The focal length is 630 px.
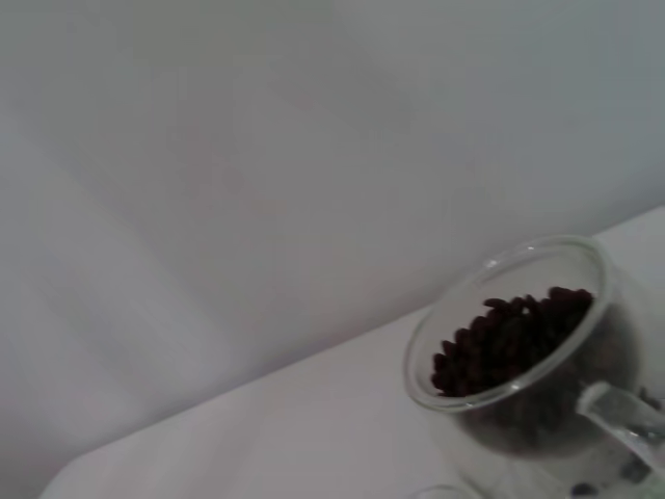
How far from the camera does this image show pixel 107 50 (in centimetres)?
40.6

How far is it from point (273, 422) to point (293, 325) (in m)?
0.078

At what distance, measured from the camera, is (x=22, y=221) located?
51.3 cm

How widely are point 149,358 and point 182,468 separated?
0.108 meters

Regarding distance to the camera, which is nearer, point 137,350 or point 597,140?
point 597,140

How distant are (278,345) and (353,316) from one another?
0.079m

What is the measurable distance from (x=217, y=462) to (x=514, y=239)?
280 mm

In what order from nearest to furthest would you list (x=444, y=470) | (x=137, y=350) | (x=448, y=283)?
1. (x=444, y=470)
2. (x=448, y=283)
3. (x=137, y=350)

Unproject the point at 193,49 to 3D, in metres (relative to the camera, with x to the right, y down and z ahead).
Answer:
(-0.090, -0.124, 0.391)

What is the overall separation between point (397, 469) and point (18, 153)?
35.5cm

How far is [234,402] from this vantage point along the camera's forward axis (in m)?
0.546

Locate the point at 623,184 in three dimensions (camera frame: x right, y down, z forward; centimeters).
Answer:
(16.7, -3.9, 37.4)

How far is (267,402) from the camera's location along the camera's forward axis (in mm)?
503

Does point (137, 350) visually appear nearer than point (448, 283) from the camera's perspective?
No

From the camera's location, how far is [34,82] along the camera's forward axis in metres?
0.433

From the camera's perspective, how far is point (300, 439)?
1.413 ft

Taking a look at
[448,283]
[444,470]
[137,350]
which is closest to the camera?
[444,470]

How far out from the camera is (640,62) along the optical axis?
0.334 m

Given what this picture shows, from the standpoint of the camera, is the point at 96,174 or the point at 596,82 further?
the point at 96,174

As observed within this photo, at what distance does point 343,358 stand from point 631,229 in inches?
8.78

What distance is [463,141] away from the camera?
0.382 meters

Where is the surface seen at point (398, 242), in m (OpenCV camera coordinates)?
(0.041, -0.006, 0.437)

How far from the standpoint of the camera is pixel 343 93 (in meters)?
0.383
